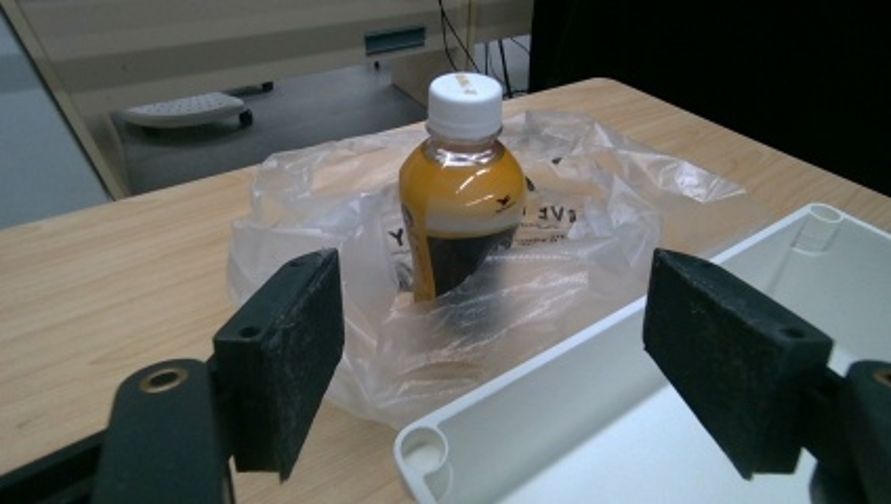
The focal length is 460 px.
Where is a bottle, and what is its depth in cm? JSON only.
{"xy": [463, 183], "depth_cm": 18.8}
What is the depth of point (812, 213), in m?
0.27
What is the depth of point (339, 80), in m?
2.15
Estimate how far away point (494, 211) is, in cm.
19.3
